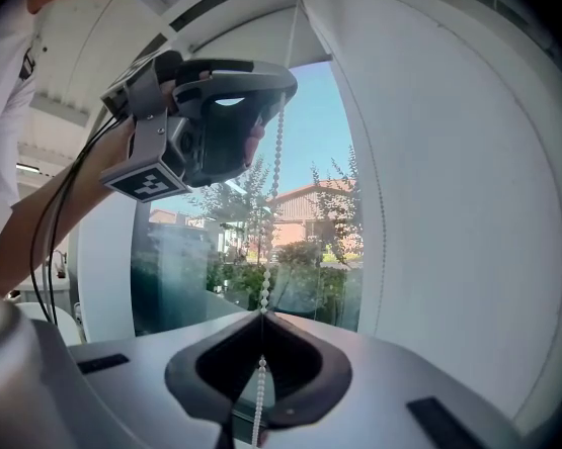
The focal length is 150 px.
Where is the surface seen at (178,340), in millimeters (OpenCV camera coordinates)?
(-49, 56, 52)

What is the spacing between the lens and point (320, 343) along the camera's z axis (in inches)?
2.43

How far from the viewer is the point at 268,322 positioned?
3.53 inches

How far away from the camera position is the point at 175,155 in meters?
0.101

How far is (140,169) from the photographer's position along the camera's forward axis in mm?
85

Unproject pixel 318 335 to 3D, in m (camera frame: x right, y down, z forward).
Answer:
(0.021, 0.059, 0.070)

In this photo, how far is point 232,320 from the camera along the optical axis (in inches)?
3.33

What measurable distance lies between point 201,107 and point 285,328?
0.194m

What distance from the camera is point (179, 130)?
0.097 meters

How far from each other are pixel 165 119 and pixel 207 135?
0.048m

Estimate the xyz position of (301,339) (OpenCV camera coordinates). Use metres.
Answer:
(0.012, 0.059, 0.067)

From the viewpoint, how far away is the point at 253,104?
0.135 meters

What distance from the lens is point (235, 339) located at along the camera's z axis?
0.066 metres

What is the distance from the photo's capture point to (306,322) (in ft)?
0.290
